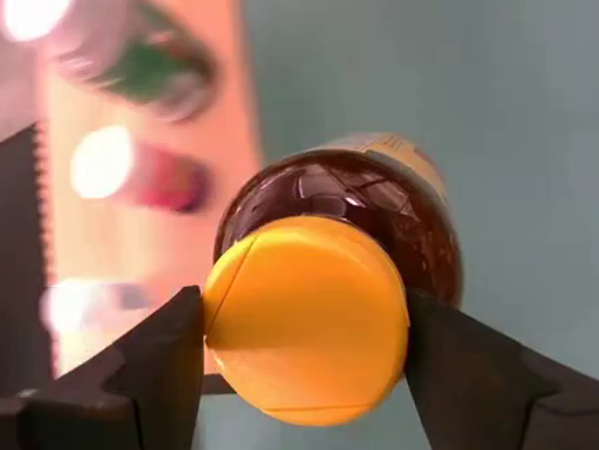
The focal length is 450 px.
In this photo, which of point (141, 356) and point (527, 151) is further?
point (527, 151)

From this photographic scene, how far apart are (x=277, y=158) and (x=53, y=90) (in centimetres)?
21.4

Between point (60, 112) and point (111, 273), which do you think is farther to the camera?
point (60, 112)

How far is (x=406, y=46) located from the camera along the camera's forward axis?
1.336 ft

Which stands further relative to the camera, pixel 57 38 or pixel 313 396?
pixel 57 38

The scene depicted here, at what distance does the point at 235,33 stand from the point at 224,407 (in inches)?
13.71

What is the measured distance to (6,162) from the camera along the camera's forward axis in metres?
1.940

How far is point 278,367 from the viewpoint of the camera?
3.67 inches

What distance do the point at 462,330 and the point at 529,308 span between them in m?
0.311

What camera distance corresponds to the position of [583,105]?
35.2cm

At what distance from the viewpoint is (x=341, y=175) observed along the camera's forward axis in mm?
119

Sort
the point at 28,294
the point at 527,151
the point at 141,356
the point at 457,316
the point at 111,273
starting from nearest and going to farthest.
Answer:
1. the point at 141,356
2. the point at 457,316
3. the point at 111,273
4. the point at 527,151
5. the point at 28,294

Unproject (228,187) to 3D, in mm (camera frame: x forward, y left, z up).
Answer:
(292, 47, 24)

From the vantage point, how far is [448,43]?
393 mm

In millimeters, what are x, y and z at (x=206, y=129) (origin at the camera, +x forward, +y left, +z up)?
(302, 64, 65)

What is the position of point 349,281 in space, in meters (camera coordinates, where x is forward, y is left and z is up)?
(0.087, -0.009, -0.011)

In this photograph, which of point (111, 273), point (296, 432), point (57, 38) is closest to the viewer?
point (57, 38)

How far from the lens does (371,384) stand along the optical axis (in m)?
0.091

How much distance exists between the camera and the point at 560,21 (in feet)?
1.187

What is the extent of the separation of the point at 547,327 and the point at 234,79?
0.293 metres

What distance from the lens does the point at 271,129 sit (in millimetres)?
454

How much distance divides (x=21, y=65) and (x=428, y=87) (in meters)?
2.204

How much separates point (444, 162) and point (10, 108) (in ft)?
7.303
